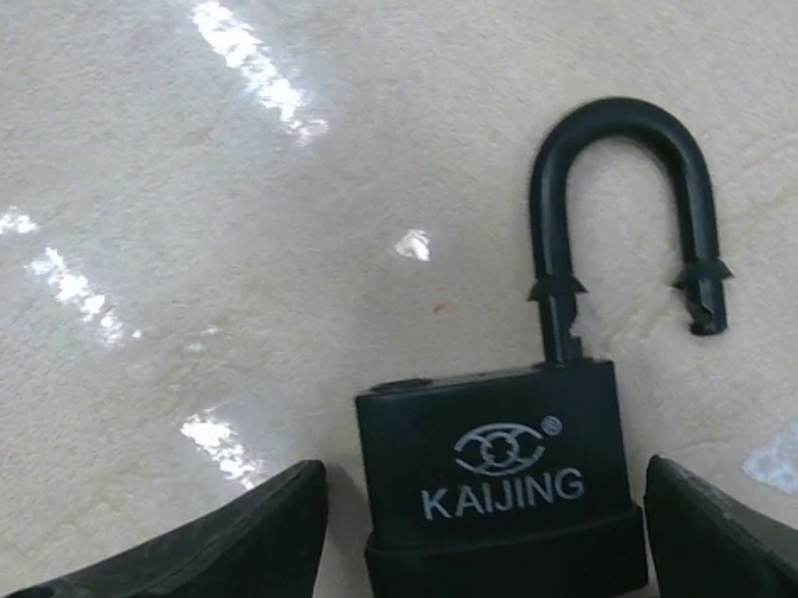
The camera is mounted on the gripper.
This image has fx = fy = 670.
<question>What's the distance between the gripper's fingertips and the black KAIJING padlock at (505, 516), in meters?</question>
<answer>0.019 m</answer>
